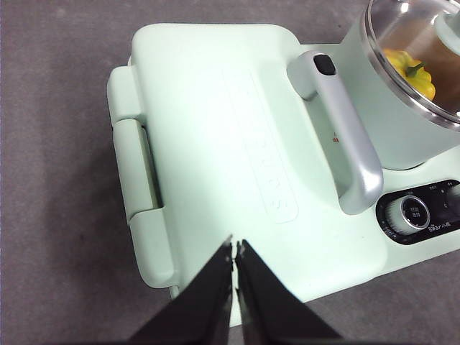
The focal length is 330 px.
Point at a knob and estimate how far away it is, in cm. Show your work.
Position in the image: (407, 213)
Edge pixels: (389, 223), (427, 207)
Apparent size = sqrt((427 - 389)**2 + (223 - 207)**2) = 41 px
Actual size ~ 4.0 cm
Distance from the camera = focal length * actual size / apparent size = 330 * 4.0 / 41 = 32.2 cm
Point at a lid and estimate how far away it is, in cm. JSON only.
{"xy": [420, 65], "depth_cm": 33.4}
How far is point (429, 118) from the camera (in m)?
0.26
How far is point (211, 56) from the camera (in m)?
0.29
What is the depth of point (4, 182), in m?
0.29
